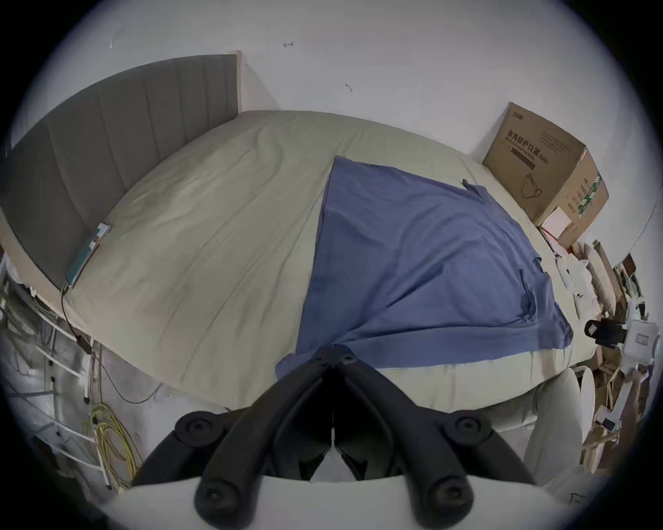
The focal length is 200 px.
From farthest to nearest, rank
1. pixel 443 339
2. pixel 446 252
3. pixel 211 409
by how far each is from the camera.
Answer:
pixel 446 252
pixel 443 339
pixel 211 409

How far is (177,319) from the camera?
0.178 metres

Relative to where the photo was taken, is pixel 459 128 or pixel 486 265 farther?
pixel 459 128

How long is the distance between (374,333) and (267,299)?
129 millimetres

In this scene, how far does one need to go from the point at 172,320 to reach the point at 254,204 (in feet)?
0.730

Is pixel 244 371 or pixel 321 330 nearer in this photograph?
pixel 244 371

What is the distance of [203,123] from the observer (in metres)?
0.530

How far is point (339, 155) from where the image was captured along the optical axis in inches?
18.52

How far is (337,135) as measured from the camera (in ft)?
1.907

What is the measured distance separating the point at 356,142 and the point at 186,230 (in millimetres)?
562

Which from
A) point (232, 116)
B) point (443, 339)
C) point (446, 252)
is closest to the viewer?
point (443, 339)

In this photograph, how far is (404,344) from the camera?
208 mm

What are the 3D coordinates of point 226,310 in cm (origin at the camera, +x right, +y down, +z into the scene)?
(-11.9, 5.1, 19.8)

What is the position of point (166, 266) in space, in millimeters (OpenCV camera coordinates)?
(-233, 1, 213)

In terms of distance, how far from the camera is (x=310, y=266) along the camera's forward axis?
0.828 ft

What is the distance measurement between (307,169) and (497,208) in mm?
629

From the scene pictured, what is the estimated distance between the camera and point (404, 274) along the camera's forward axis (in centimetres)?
26.9

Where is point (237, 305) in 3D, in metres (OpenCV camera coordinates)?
(-0.107, 0.045, 0.205)

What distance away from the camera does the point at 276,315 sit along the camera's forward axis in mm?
207

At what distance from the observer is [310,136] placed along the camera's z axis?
54.4 cm

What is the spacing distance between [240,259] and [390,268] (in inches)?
8.05

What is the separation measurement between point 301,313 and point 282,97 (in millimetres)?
1113

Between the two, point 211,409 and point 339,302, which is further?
point 339,302
